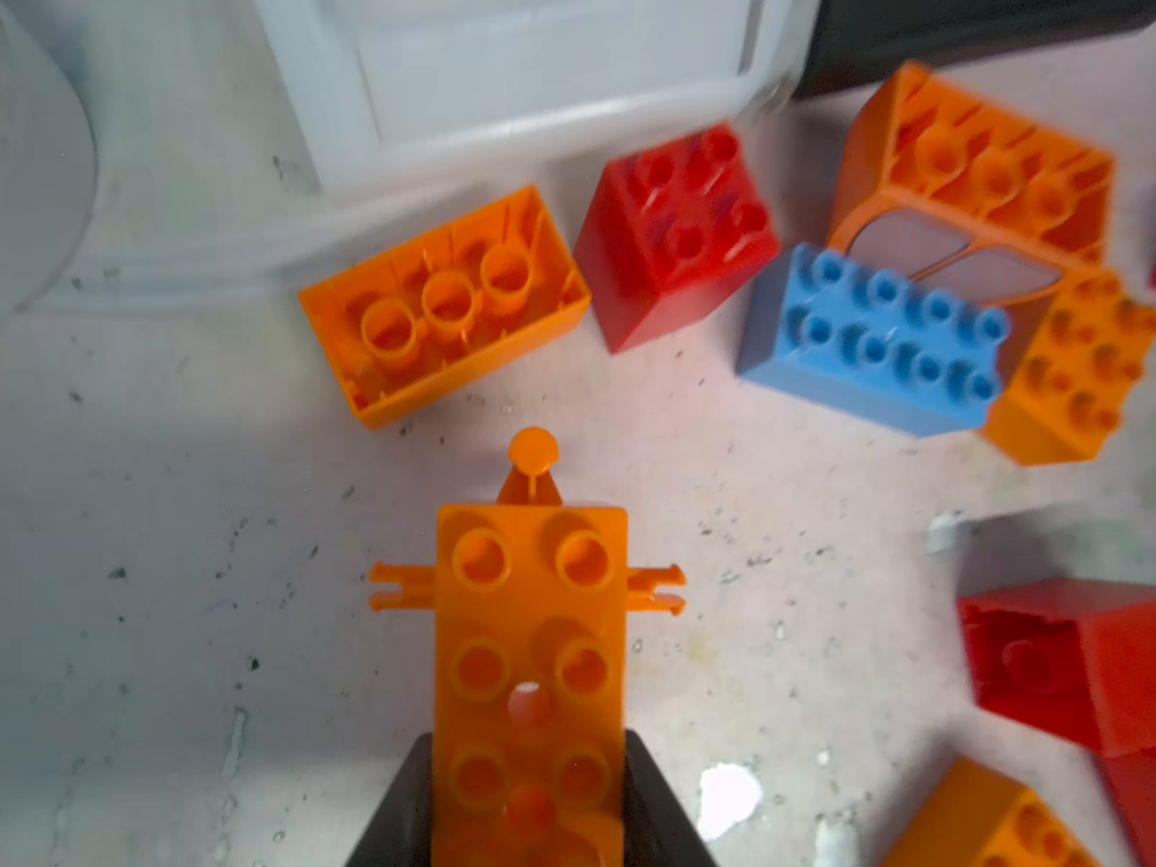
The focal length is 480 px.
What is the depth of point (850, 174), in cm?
12.7
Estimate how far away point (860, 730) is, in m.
0.142
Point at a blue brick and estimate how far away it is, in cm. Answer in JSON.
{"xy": [881, 347], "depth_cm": 12.8}
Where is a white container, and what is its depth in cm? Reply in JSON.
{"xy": [433, 88], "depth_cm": 10.5}
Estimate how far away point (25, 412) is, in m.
0.126
